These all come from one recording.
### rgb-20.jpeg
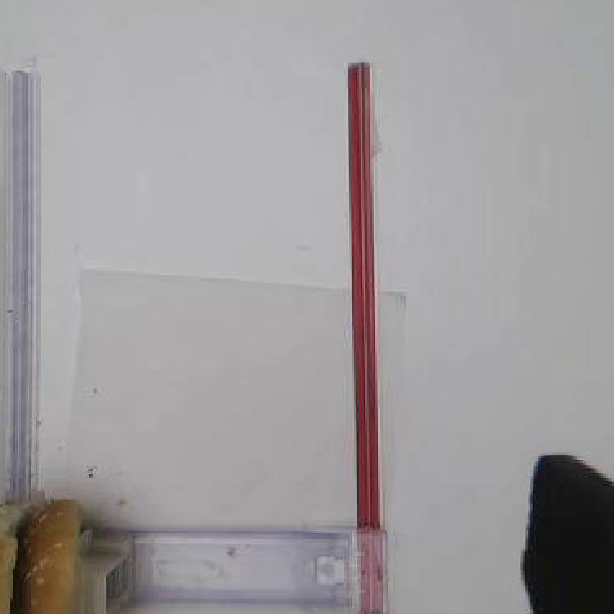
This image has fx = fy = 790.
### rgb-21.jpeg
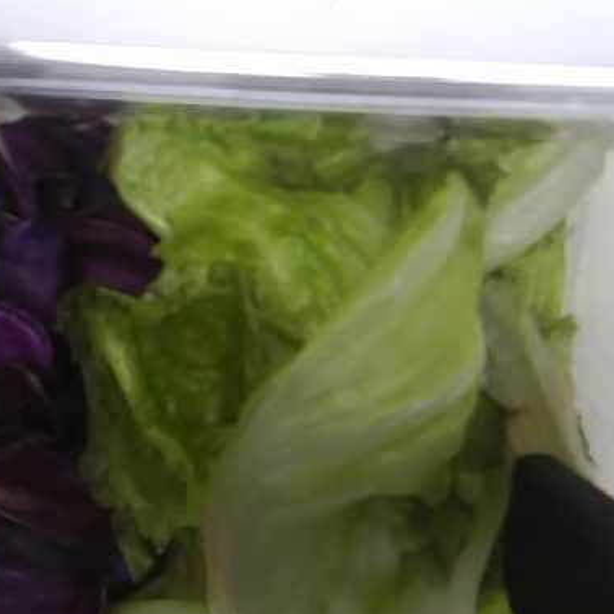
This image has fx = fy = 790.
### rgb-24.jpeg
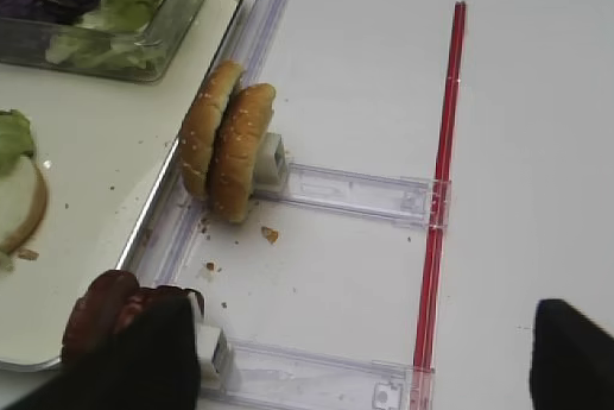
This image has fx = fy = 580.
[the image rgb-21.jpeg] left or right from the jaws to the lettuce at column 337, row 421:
right
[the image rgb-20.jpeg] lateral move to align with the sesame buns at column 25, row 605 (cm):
8.0 to the left
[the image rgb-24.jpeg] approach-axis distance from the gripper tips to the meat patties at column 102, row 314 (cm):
13.4
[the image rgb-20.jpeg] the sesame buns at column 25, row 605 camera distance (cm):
29.8
